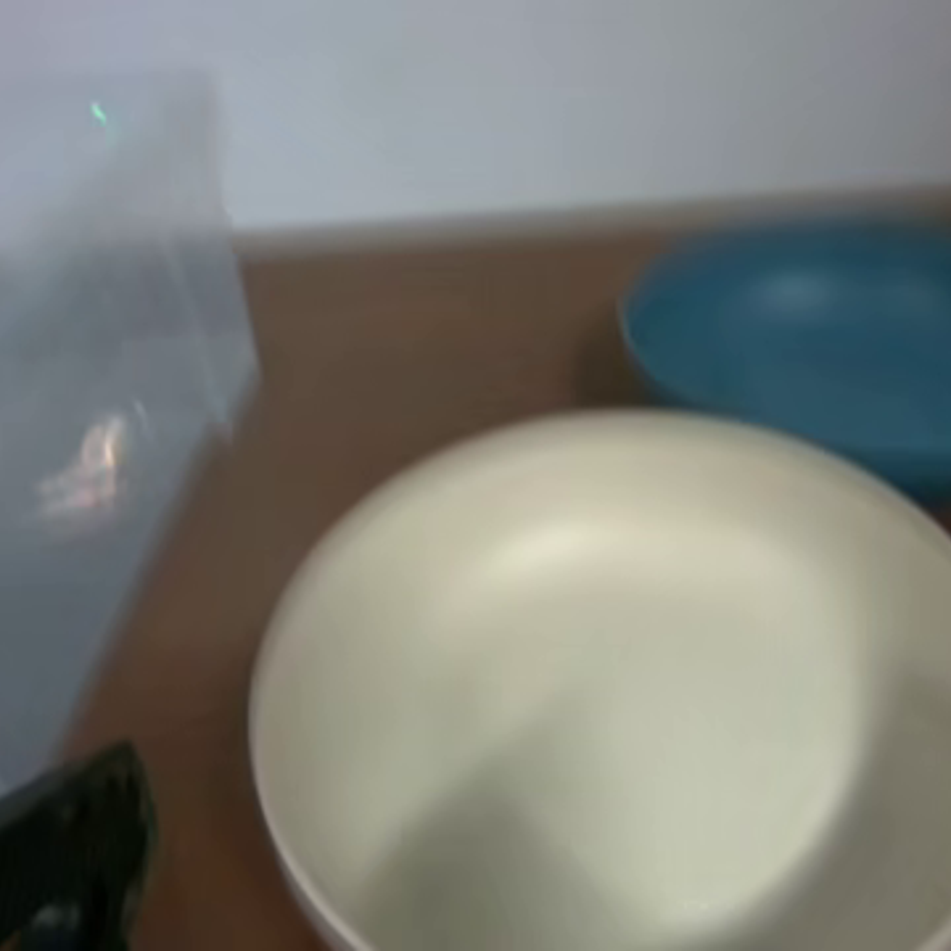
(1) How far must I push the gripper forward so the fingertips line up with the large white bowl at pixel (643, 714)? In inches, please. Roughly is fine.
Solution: 6
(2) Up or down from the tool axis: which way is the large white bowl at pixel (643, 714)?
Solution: down
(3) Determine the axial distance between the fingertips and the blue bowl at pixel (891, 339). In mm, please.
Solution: 349
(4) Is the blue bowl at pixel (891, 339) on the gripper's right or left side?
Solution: right
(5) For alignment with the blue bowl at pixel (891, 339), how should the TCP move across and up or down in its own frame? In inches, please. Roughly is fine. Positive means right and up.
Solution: 6, -2
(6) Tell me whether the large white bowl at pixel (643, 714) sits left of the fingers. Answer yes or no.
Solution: No.
